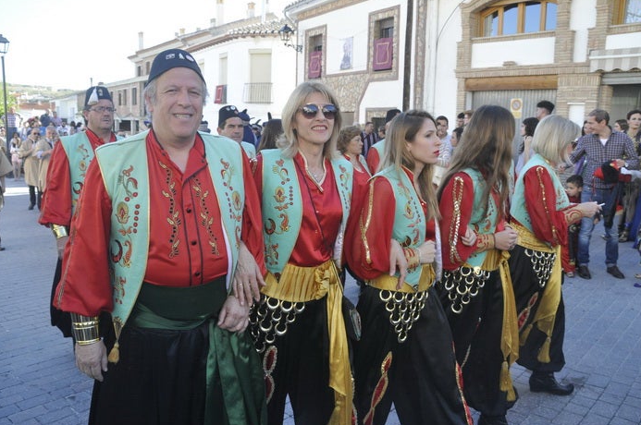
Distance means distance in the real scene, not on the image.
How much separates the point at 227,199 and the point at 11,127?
25791 millimetres

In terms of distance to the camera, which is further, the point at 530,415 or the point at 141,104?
the point at 141,104

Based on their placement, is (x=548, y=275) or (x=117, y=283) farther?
(x=548, y=275)

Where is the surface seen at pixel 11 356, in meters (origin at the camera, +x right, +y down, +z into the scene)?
(-2.62, 1.22, 4.56)

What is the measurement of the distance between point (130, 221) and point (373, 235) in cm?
123

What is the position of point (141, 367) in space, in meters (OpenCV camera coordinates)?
(-0.76, 0.66, 2.27)

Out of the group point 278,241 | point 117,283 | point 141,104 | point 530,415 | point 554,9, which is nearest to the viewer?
point 117,283

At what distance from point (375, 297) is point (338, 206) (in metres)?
0.55

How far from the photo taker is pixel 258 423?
2.48m

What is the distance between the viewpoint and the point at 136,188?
7.24 ft

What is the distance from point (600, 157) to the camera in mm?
7718

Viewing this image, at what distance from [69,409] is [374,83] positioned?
15.6 metres

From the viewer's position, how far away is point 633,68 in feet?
37.1

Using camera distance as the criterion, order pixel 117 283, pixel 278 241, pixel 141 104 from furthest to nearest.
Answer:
pixel 141 104
pixel 278 241
pixel 117 283

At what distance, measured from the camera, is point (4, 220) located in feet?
38.9

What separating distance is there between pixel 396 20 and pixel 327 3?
13.7ft

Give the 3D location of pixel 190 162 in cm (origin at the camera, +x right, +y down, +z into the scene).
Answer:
(-58, -22, 236)

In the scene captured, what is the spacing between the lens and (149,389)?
228 cm

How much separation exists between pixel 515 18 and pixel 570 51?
2153 millimetres

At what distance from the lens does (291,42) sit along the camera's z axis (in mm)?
22956

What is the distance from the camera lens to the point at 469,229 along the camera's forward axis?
3.15 metres

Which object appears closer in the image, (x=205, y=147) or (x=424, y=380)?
(x=205, y=147)

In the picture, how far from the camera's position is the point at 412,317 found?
9.63 feet
